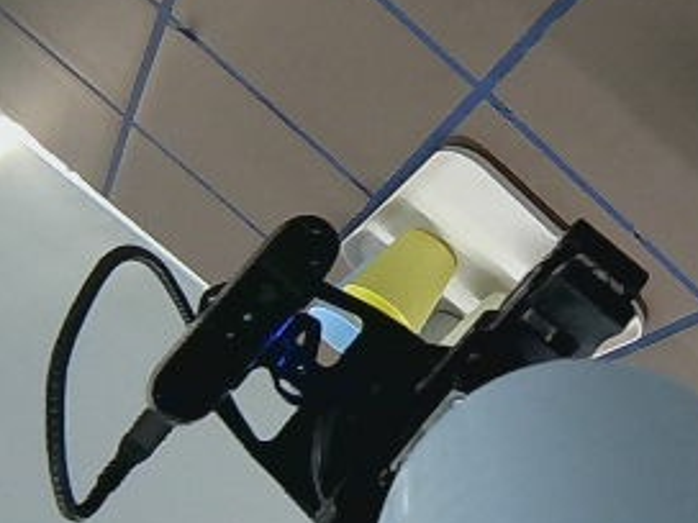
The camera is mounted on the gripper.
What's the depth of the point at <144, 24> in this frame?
1.106m
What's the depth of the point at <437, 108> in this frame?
0.910m
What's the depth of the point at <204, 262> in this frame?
1.463m
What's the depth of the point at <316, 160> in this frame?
1.092m
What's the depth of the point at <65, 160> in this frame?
1.491m
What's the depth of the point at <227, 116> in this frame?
1.137m
